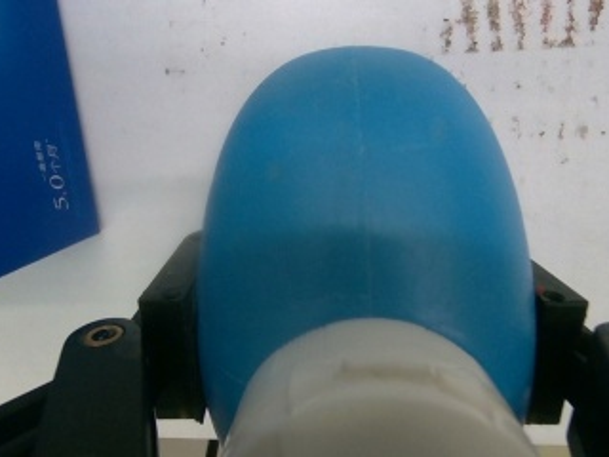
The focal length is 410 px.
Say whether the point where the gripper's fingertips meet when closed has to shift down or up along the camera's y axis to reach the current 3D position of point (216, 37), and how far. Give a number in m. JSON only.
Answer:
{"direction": "up", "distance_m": 0.102}

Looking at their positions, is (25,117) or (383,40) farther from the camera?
(383,40)

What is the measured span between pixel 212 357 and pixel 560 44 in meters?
0.21

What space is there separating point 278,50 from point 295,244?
0.514 feet

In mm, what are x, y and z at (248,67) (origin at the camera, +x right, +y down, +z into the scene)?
(-28, -80, 205)

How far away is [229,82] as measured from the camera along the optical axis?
0.680 feet

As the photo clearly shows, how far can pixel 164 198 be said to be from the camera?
22.4 cm

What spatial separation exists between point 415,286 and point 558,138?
181mm

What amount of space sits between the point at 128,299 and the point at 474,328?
0.22 m

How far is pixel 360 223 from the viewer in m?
0.07

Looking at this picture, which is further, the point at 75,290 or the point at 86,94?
the point at 75,290

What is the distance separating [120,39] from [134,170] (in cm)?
6.6

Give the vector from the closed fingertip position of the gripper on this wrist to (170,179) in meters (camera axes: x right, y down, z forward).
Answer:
(-0.080, -0.034, 0.108)

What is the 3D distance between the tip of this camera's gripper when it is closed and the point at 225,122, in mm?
127

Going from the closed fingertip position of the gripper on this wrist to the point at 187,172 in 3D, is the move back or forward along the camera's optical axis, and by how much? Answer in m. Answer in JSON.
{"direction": "forward", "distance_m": 0.106}

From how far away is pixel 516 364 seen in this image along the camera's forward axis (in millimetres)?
76

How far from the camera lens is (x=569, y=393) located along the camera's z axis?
3.19 inches

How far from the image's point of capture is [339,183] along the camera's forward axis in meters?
0.08

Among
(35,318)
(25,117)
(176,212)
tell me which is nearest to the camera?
(25,117)

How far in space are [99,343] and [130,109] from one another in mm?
173

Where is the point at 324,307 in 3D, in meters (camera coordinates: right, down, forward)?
(0.003, 0.014, 0.072)

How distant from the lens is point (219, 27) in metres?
0.20

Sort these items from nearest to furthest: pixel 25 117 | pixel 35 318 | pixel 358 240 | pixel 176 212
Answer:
pixel 358 240 → pixel 25 117 → pixel 176 212 → pixel 35 318

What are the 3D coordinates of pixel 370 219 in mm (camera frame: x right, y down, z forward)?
(12, -2, 74)

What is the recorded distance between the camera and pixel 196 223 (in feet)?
0.75

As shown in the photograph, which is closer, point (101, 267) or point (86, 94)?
point (86, 94)

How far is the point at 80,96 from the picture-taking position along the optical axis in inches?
8.35
